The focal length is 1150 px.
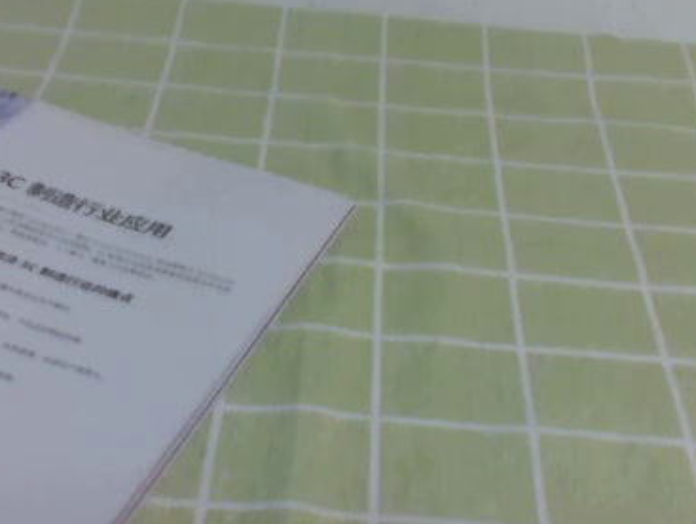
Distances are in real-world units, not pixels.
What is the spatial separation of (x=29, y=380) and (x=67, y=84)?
19.2cm

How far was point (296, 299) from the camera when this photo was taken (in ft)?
1.330

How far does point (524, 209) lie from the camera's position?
1.528 ft

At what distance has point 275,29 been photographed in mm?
572

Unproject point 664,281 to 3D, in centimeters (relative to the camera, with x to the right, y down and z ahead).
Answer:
(12.0, 0.8, 43.7)

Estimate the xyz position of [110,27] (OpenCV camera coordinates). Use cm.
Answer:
(-11.2, -11.0, 55.6)

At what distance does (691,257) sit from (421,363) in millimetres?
132

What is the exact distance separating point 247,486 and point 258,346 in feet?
0.203

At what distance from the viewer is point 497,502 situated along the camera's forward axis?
1.116 ft

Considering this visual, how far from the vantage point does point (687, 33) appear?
0.602 meters

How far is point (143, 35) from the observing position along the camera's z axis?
1.817 feet

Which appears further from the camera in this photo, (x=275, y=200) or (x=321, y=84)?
(x=321, y=84)

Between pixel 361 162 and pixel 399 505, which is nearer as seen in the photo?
pixel 399 505

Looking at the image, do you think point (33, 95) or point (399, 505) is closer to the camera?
point (399, 505)

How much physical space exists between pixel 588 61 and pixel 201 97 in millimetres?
194

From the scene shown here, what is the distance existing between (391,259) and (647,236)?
0.351 ft

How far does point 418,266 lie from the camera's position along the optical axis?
428 mm

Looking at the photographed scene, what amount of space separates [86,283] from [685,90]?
1.028 ft

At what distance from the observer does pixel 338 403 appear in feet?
1.200

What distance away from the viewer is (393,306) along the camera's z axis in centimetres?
40.8

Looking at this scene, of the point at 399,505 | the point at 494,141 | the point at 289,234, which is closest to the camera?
the point at 399,505

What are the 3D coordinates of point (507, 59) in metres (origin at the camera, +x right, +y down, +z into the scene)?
(0.077, -0.097, 0.568)

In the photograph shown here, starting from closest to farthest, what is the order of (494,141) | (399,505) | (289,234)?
(399,505) → (289,234) → (494,141)
